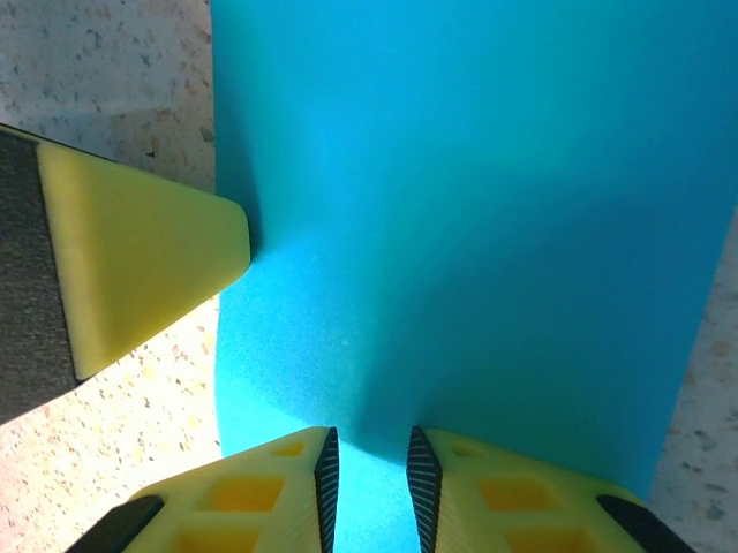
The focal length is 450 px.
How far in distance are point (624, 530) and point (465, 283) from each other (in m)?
0.041

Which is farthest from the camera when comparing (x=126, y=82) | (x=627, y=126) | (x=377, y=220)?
(x=126, y=82)

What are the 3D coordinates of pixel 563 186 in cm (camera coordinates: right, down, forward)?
(2.9, -1.4, 6.7)

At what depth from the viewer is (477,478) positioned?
6.8cm

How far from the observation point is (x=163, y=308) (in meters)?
0.077

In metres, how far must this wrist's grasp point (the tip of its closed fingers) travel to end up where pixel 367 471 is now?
0.012

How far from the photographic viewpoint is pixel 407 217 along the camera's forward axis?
81 mm

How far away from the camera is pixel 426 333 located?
8.5 centimetres

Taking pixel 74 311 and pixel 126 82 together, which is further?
pixel 126 82

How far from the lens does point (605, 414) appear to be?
0.239 ft

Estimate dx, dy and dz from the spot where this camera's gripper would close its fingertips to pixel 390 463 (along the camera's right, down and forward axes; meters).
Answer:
(0.003, 0.005, 0.004)

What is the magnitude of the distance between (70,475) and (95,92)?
15.0 cm

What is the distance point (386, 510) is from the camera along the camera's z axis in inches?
4.00

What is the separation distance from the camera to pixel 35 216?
62 millimetres

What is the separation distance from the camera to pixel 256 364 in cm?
10.9

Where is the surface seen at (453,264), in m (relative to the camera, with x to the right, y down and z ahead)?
(0.014, -0.003, 0.079)

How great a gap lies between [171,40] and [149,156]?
27 millimetres

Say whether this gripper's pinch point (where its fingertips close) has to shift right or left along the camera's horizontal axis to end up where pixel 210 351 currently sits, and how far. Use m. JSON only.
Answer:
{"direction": "left", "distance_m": 0.043}

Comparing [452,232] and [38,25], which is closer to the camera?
[452,232]

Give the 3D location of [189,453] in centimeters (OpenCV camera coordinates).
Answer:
(-5.4, 5.1, 13.4)

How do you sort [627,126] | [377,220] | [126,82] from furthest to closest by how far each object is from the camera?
[126,82]
[377,220]
[627,126]

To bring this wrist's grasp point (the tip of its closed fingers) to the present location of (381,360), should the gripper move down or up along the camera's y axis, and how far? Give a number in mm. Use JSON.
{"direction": "up", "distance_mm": 19}

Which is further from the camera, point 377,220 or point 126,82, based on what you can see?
point 126,82

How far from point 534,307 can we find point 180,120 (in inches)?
3.33

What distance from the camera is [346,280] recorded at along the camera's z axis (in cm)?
9.0
